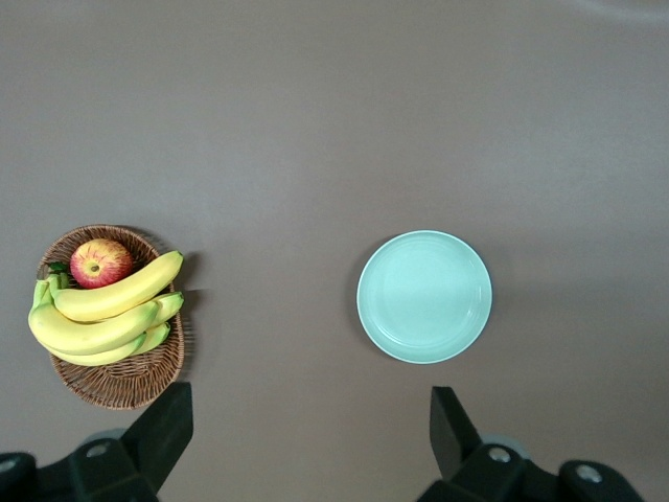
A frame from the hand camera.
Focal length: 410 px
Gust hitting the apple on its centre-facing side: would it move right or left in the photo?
left
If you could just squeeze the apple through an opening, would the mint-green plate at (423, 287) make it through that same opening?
no
